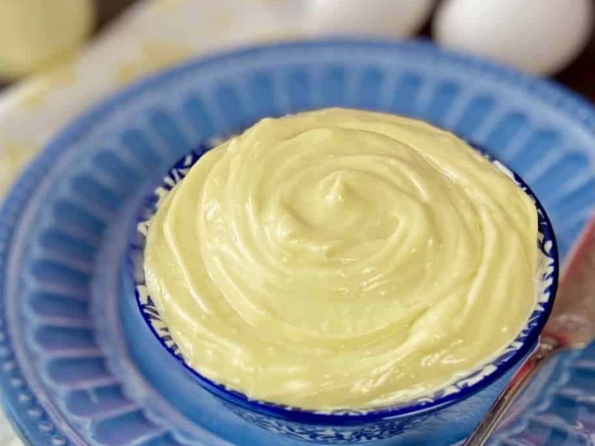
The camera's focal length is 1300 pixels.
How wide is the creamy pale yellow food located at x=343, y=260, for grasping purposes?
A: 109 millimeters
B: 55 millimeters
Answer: A
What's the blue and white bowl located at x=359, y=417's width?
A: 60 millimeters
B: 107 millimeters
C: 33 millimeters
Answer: B
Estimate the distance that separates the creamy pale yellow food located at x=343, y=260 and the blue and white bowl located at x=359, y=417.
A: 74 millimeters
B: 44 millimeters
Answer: B
